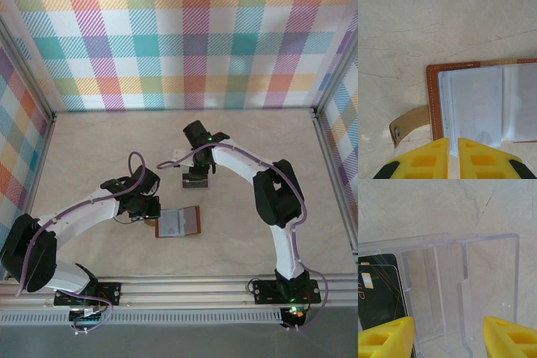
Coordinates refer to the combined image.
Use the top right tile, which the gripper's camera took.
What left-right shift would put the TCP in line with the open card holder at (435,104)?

1.8 centimetres left

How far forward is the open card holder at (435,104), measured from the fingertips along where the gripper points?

about 5.9 centimetres

